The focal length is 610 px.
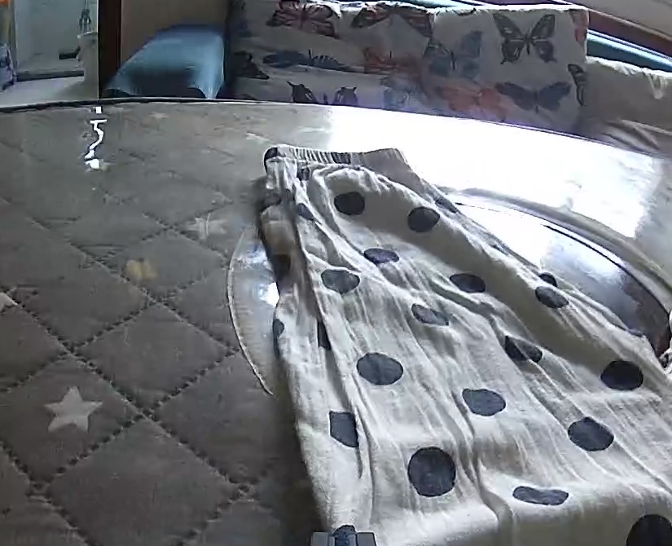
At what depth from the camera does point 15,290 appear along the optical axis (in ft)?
0.973

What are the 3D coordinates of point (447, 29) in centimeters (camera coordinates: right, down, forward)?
(34.9, -80.1, 184.2)

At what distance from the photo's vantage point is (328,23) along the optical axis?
5.858 feet

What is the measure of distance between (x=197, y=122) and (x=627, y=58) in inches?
82.22

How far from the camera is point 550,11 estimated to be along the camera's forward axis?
6.138ft

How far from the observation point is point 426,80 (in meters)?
1.861

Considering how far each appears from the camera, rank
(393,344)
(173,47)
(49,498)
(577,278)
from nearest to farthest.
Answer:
(49,498)
(393,344)
(577,278)
(173,47)

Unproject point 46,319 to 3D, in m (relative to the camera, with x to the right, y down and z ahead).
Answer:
(-0.143, 0.018, 0.278)

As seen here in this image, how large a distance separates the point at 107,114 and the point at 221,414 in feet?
1.437

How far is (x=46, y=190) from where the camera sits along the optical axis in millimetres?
408

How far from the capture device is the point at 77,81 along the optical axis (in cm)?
332.2

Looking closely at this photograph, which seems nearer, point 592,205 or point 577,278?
point 577,278

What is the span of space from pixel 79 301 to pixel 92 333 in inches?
1.20

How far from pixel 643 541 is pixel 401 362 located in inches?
5.28

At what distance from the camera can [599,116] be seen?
198.6 cm

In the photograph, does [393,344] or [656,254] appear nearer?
[393,344]

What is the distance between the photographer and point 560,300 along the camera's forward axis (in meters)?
0.327

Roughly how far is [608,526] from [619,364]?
0.116 m

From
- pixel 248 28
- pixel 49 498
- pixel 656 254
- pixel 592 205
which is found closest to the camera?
pixel 49 498

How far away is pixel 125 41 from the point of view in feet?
6.433

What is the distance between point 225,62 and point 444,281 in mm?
1596

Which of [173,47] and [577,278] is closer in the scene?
[577,278]

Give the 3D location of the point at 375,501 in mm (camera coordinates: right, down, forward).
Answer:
(14, 77, 195)
